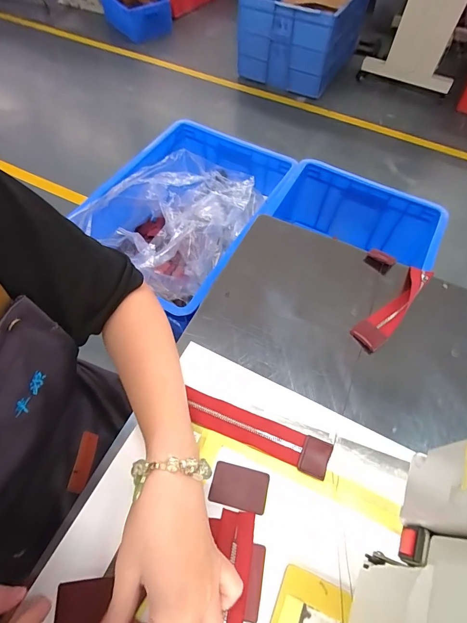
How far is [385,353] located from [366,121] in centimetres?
231.9

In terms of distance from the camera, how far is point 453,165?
2.013 m

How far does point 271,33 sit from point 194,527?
2.686 metres

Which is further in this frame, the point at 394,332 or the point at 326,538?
the point at 394,332

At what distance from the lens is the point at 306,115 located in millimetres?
2266

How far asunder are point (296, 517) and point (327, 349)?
0.573 ft

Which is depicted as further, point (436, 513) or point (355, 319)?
point (355, 319)

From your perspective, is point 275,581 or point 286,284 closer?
point 275,581

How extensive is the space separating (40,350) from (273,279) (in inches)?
10.87

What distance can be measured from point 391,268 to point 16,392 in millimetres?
446

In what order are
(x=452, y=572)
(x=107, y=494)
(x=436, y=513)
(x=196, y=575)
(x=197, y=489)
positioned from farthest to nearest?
(x=107, y=494) → (x=197, y=489) → (x=196, y=575) → (x=436, y=513) → (x=452, y=572)

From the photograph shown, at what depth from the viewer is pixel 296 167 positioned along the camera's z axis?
838mm

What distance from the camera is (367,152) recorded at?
213.4 cm

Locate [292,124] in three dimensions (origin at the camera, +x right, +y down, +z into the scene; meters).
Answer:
(0.403, -1.275, 2.293)

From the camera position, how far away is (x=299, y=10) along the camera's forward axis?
1.939 meters

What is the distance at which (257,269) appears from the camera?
0.444 meters

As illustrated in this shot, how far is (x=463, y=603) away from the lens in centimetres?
12.0

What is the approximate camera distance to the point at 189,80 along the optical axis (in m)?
2.368

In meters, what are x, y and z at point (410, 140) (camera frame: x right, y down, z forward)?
(1.125, -1.088, 2.133)

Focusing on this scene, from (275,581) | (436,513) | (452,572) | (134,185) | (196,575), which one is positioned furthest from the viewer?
(134,185)

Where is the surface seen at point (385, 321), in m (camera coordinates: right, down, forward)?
(0.184, 0.012, 0.407)

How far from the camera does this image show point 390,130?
2170 mm

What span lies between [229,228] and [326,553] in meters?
0.642
